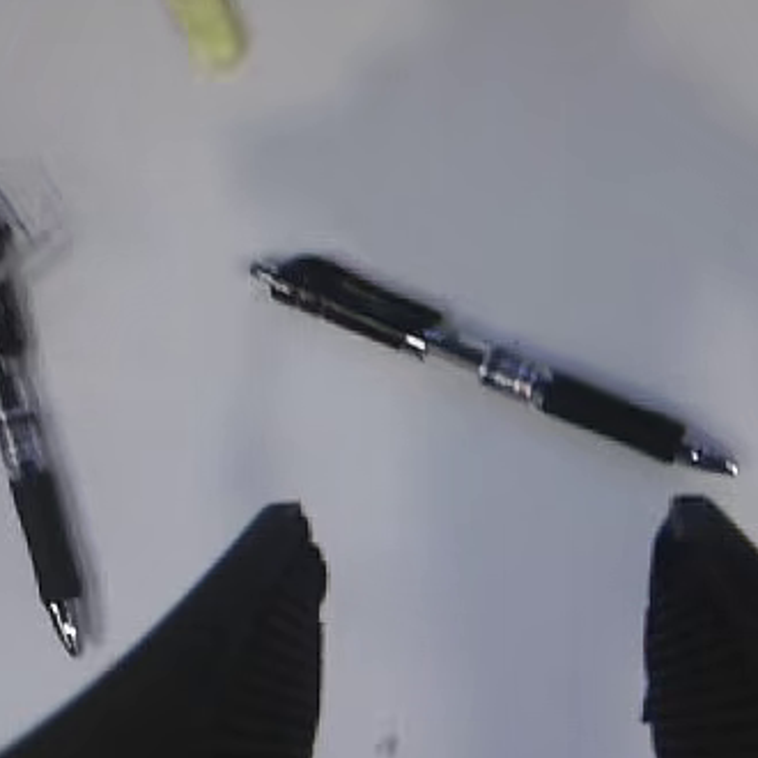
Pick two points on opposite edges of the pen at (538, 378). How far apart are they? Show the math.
Physical size: about 14.8 cm
Edges: (259, 262), (736, 461)
Apparent size = sqrt((736 - 259)^2 + (461 - 262)^2) = 517 px
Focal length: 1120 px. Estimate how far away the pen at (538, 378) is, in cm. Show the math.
Distance from the camera = focal length * physical size / apparent size = 1120 * 14.8 / 517 = 32.1 cm
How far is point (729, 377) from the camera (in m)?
0.31
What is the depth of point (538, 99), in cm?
32.0
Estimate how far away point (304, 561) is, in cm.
10.5
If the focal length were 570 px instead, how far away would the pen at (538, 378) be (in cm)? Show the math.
Distance from the camera = focal length * physical size / apparent size = 570 * 14.8 / 517 = 16.3 cm
